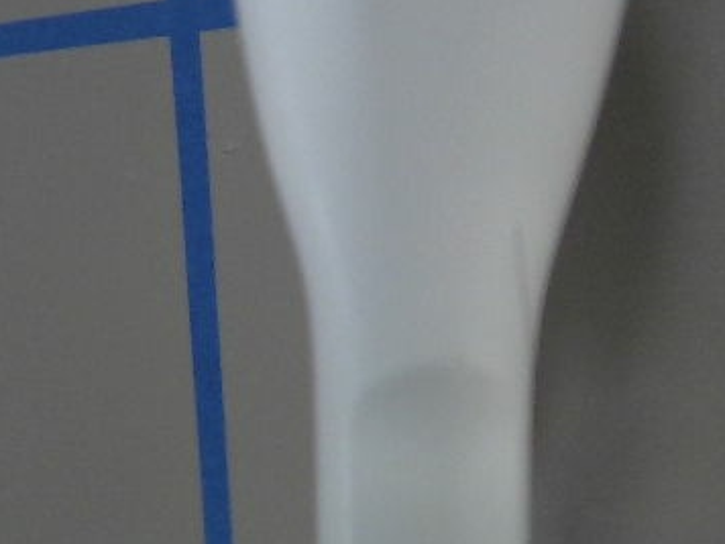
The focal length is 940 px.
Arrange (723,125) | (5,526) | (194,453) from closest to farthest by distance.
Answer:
(723,125) → (194,453) → (5,526)

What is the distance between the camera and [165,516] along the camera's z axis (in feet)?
0.978

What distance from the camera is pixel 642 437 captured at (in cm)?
24.0

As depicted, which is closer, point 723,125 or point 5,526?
point 723,125

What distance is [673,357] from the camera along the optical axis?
9.24 inches

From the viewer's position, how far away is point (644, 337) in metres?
0.236

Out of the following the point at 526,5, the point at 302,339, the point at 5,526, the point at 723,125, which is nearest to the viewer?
the point at 526,5

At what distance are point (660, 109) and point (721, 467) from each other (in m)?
0.089

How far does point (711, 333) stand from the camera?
23.1 centimetres

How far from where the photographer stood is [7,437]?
1.042ft

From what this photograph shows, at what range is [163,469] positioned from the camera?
0.969ft

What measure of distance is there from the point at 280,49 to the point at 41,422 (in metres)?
0.211

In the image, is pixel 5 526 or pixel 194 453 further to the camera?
pixel 5 526

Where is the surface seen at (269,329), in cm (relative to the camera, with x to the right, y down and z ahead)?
(-2.7, 1.7, 27.4)

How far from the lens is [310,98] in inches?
5.52

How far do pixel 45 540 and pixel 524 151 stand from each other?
24.9 cm

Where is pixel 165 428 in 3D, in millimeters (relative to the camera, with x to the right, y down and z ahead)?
(-62, 49, 292)

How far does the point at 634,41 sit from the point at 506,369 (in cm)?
11.5

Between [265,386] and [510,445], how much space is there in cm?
14.0

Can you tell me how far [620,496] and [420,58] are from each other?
152 mm

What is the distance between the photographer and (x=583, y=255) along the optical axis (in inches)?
9.38

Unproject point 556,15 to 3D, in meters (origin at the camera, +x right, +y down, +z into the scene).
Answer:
(0.028, -0.037, 0.139)

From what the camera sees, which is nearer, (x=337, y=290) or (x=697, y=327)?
(x=337, y=290)
